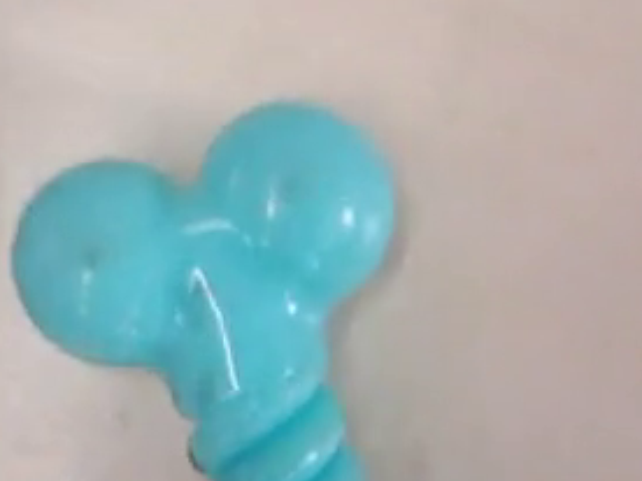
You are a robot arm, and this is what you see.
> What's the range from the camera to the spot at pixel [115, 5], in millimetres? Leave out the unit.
199
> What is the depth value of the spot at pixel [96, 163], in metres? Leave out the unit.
0.186
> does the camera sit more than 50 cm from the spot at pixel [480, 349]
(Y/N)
N
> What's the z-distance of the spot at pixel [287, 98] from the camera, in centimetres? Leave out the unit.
19.9
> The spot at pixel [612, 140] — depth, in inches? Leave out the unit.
7.9
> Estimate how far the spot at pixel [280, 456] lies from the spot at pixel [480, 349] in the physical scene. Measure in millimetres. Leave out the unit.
45
